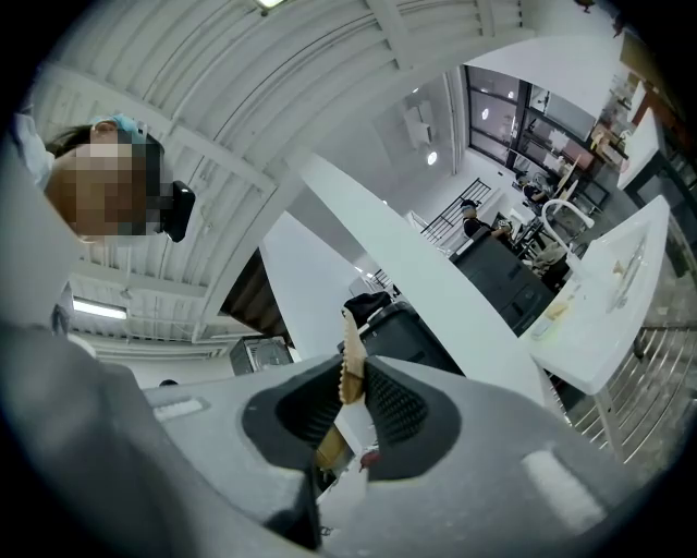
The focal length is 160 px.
### How much extra distance from the camera does the surface at (438, 173) have compared with the surface at (264, 202)?
480 centimetres

### Compute the depth of the surface at (248, 325) in camera coordinates.
235 centimetres

### Measure the surface at (248, 325) to the surface at (438, 218), straight line.
738 centimetres

### Which one's further back, the surface at (447, 144) or the surface at (294, 259)?
the surface at (447, 144)

### Is the surface at (267, 273) out past 200 centimetres from the camera?
no

### Estimate depth: the surface at (438, 218).
634 centimetres

